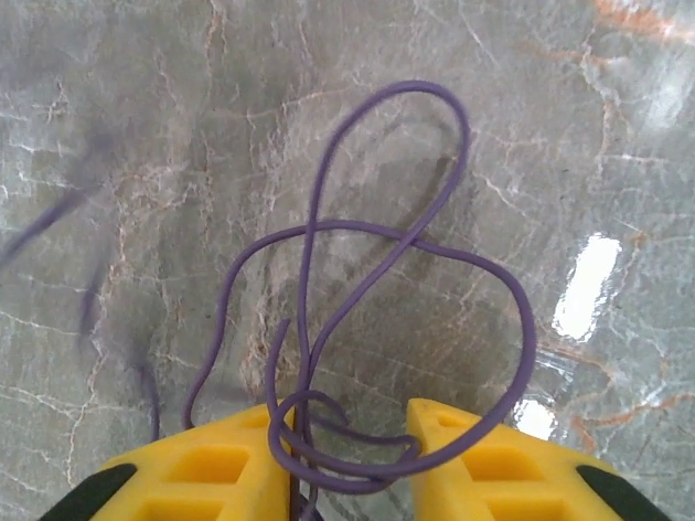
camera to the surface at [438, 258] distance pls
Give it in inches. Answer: Roughly 3.7 inches from the viewpoint.
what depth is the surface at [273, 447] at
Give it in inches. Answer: 2.7 inches, roughly.
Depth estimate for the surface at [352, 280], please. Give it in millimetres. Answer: 96 millimetres, roughly.
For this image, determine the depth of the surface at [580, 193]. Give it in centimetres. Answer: Looks like 8.7 centimetres.
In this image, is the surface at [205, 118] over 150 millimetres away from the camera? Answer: no
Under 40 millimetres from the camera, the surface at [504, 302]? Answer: no
